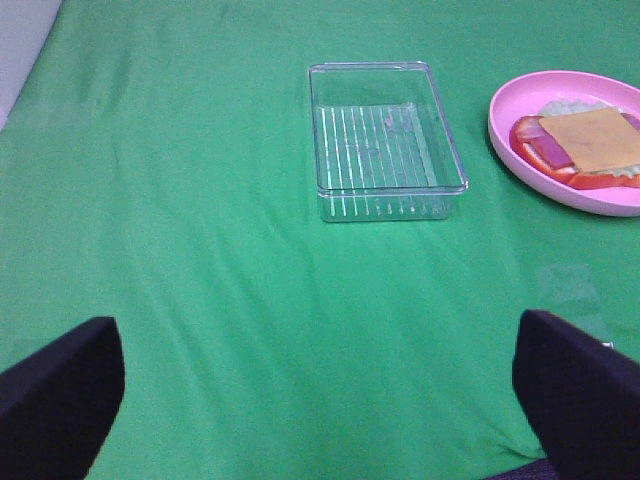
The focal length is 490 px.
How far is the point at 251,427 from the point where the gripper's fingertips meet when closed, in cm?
25.3

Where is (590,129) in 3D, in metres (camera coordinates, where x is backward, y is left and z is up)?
(-0.512, -0.280, 0.091)

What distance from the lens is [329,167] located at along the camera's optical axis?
0.508m

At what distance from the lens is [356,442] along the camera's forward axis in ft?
1.112

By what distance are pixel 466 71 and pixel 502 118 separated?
0.112 metres

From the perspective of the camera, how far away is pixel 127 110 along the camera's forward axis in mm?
557

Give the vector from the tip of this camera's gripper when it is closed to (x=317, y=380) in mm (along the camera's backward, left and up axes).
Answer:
(-245, 0, -88)

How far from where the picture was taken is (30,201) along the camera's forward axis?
467 mm

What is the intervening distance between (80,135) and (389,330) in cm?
38.0

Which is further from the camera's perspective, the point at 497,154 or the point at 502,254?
the point at 497,154

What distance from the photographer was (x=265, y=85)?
0.594 metres

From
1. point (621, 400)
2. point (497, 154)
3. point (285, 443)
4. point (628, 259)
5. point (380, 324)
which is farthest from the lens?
point (497, 154)

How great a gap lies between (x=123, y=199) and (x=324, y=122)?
0.227 meters

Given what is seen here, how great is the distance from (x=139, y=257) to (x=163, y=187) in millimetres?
83

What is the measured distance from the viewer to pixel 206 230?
452 millimetres

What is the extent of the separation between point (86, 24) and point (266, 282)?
0.481m

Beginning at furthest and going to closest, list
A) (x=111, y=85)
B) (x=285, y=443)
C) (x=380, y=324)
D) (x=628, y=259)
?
(x=111, y=85) > (x=628, y=259) > (x=380, y=324) > (x=285, y=443)

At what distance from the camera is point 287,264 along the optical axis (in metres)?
0.430

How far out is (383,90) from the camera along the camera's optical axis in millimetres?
568

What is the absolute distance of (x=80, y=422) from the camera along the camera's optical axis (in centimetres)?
10.0

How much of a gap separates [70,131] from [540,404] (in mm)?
541

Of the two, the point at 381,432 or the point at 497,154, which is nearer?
the point at 381,432

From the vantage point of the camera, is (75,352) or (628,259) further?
(628,259)

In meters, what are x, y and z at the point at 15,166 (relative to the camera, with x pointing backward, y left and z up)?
(-0.496, 0.301, 0.051)

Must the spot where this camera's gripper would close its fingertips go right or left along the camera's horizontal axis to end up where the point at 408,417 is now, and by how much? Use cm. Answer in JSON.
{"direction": "right", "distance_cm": 6.4}

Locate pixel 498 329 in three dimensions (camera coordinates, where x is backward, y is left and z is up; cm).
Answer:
(-39.7, -14.4, -8.9)

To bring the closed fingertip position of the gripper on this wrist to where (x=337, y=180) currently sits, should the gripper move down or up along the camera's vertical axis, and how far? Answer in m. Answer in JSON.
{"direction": "up", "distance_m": 0.070}
